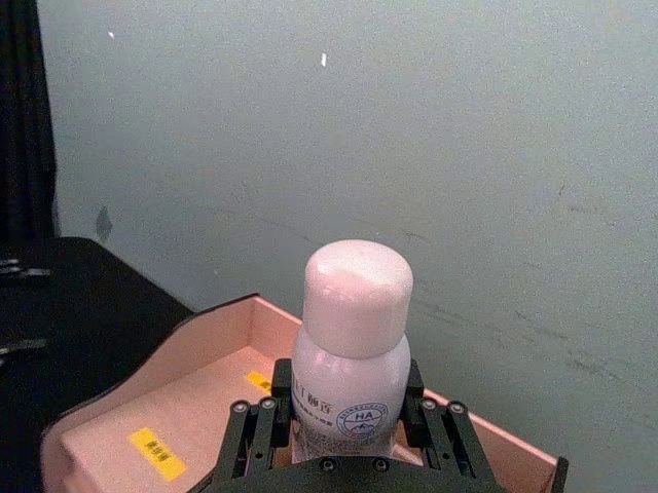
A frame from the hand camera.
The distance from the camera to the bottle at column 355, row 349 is 5 inches.
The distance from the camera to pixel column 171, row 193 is 24 inches.
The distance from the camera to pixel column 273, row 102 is 18 inches.
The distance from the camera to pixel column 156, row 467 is 10 inches.
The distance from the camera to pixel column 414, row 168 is 14 inches.
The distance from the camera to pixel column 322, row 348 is 5 inches.
